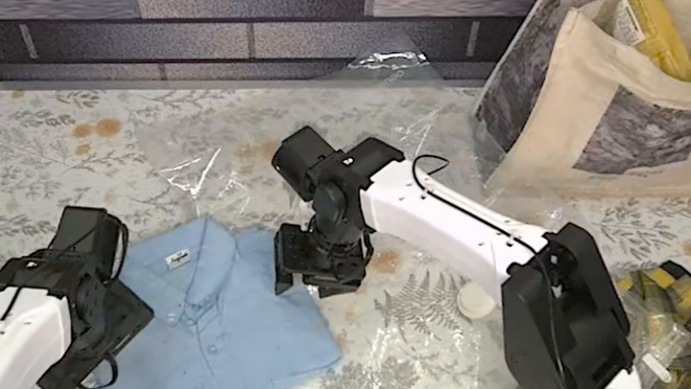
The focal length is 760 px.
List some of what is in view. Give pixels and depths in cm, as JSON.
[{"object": "yellow item in tote", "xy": [640, 21], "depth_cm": 99.1}, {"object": "beige canvas tote bag", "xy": [616, 65], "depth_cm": 89.1}]
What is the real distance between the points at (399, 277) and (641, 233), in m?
0.352
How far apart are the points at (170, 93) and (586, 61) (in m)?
0.641
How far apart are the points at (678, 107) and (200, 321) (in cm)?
62.5
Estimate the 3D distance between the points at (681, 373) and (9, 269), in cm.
73.2
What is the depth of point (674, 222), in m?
1.074
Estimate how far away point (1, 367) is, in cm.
52.2
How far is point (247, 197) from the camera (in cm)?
105.3
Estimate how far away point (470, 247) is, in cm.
64.6
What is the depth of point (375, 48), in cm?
122.8
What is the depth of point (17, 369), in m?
0.537
